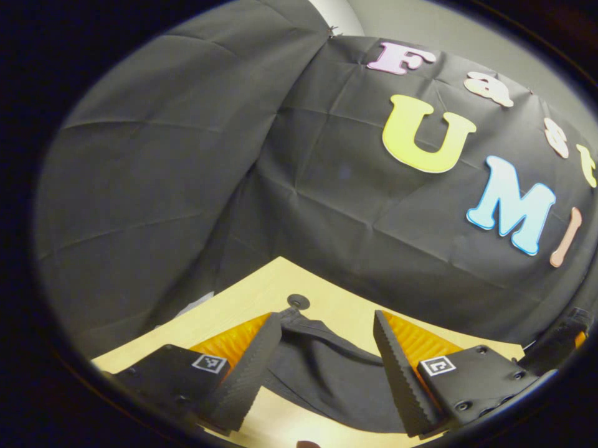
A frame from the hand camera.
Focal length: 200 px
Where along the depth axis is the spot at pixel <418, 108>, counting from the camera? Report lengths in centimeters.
54.5 cm

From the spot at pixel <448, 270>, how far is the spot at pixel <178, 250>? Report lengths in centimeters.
125.5 cm

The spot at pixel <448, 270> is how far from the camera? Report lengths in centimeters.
56.9 cm

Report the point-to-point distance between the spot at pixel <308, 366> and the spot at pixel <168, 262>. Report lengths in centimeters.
90.0 cm

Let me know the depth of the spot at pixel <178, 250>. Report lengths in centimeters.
90.7 cm

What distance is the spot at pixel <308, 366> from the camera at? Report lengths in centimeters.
30.3 cm

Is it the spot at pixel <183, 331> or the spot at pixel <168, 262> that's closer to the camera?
the spot at pixel <183, 331>

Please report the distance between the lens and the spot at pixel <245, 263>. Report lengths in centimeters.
123.8 cm

